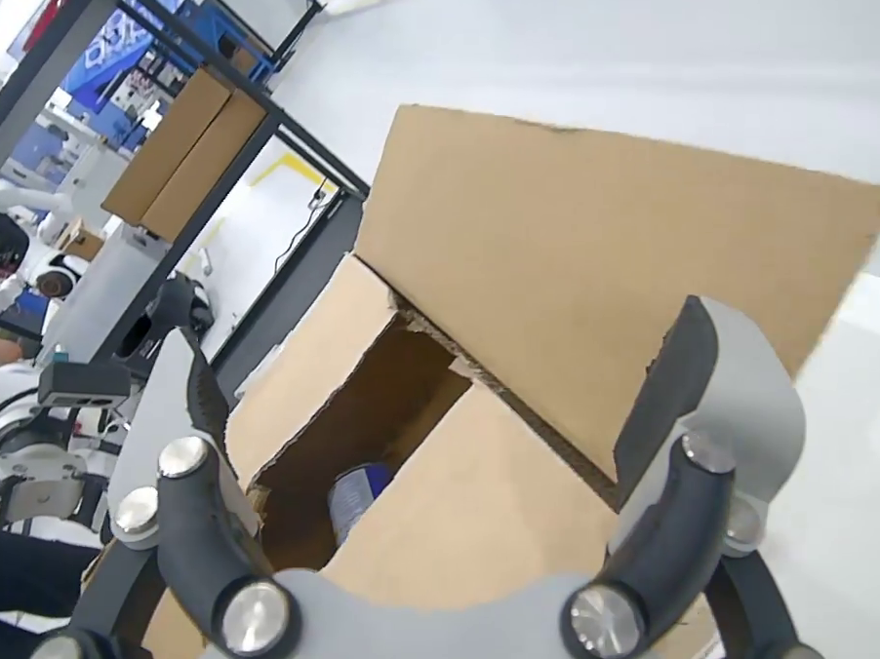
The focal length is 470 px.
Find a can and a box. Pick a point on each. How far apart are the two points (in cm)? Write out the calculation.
Can: pixel (357, 487), depth ≈ 38.1 cm
Box: pixel (240, 116), depth ≈ 85.0 cm
Offset across the image ≈ 56.3 cm
Depth offset = 85.0 − 38.1 = 46.9 cm
Distance = √(offset across the image² + depth offset²) = √(56.3² + 46.9²) = 73.3 cm
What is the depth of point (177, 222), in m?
0.822
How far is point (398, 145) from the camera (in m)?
0.349
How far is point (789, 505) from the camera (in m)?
0.257
